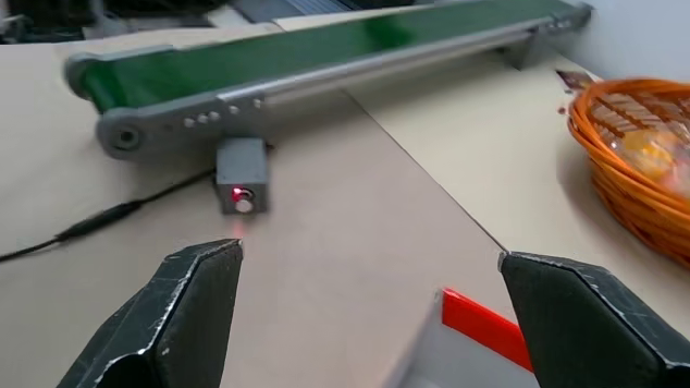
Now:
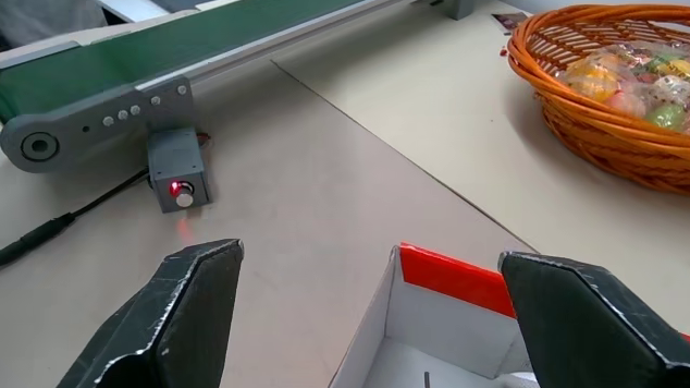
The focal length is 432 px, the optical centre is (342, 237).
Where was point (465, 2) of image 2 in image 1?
[531, 55]
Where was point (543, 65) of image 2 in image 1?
[600, 131]
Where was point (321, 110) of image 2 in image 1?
[381, 140]
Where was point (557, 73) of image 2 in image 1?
[614, 142]
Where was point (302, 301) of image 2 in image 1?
[337, 320]
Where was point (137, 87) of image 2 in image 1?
[219, 96]
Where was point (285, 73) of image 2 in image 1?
[351, 99]
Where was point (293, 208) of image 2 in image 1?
[341, 230]
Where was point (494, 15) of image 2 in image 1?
[557, 71]
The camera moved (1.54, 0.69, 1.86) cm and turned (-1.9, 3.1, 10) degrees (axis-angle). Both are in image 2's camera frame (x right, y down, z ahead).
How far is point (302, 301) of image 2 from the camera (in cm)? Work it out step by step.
Match in image 1: (337, 320)
Lens distortion: small
Corrected for the turn = (337, 320) rotated by (1.9, -3.1, -10) degrees = (327, 307)
Parallax in x = 327 - 302 = 25 px
Pixels from centre = 327 - 342 = -15 px
Depth = (focal length * move right - pixels from centre * move ahead) / parallax = (432 * 1.54 - (-15) * 1.86) / 25 = (665.28 - (-27.9)) / 25 = 693.18 / 25 = 27.7 cm
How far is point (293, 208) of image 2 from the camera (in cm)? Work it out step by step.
Match in image 1: (341, 230)
Lens distortion: small
Corrected for the turn = (341, 230) rotated by (1.9, -3.1, -10) degrees = (315, 218)
Parallax in x = 315 - 293 = 22 px
Pixels from centre = 315 - 342 = -27 px
Depth = (focal length * move right - pixels from centre * move ahead) / parallax = (432 * 1.54 - (-27) * 1.86) / 22 = (665.28 - (-50.22)) / 22 = 715.5 / 22 = 32.5 cm
